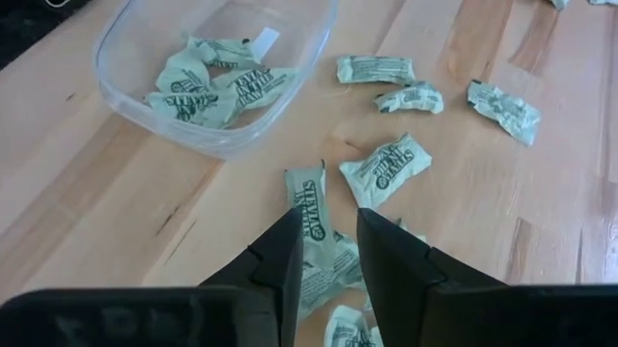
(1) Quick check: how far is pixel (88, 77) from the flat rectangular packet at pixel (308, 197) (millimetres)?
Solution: Estimated: 152 mm.
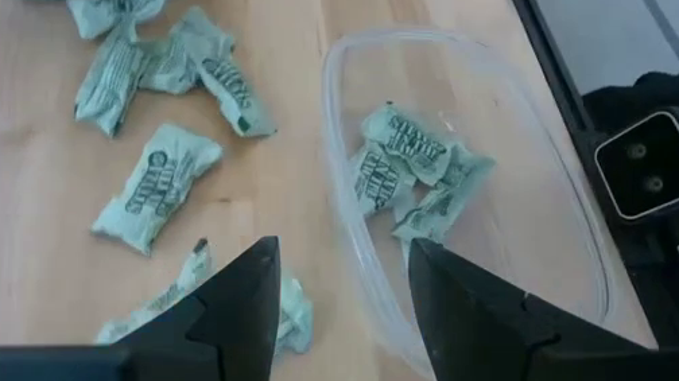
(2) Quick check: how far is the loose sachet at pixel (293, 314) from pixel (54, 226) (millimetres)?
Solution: Estimated: 100 mm.
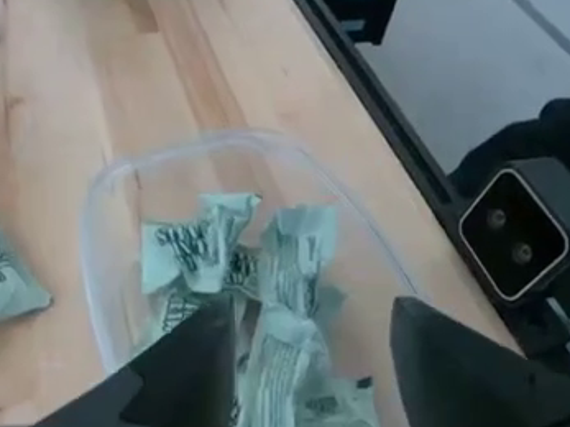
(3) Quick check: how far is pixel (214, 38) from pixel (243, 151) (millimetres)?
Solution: Estimated: 94 mm.
